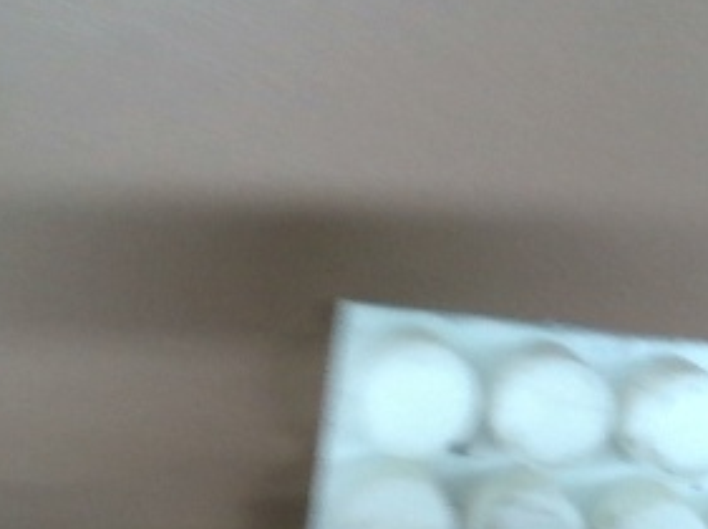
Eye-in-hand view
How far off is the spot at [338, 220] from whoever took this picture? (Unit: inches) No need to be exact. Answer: 9
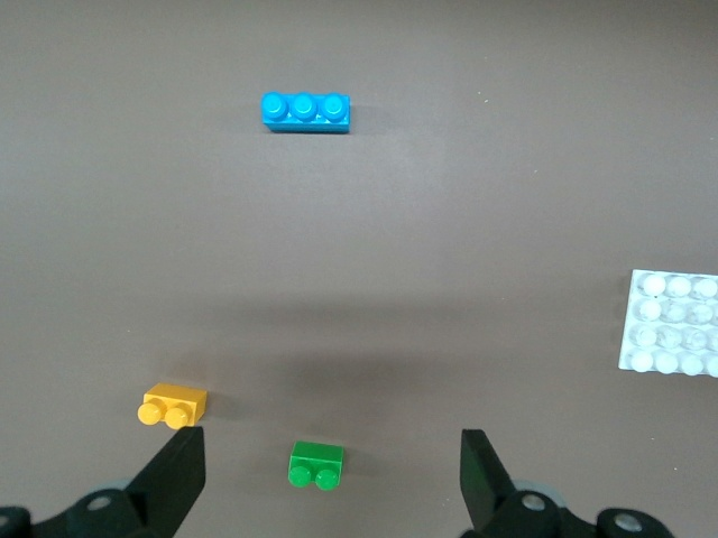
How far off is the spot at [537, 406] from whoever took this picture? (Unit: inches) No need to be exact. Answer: 22
